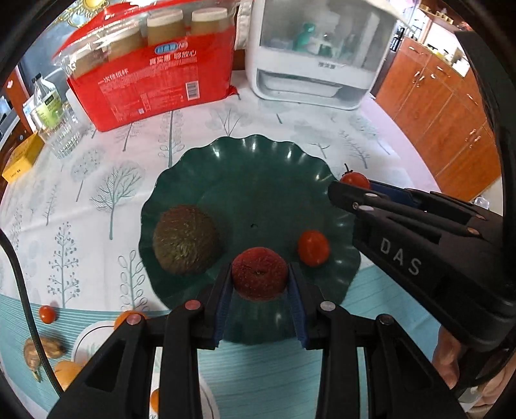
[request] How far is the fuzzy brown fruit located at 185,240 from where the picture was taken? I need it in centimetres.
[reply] Looks like 15.2cm.
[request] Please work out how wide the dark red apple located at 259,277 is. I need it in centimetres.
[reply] Maybe 3.2cm.
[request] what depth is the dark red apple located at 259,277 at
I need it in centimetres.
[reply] I'd say 10.3cm.
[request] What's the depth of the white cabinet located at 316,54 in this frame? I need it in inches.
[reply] It's roughly 9.5in from the lens.
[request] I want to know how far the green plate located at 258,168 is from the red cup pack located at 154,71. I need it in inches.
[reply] roughly 9.2in
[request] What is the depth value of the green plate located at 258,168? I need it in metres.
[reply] Somewhere near 0.247m.
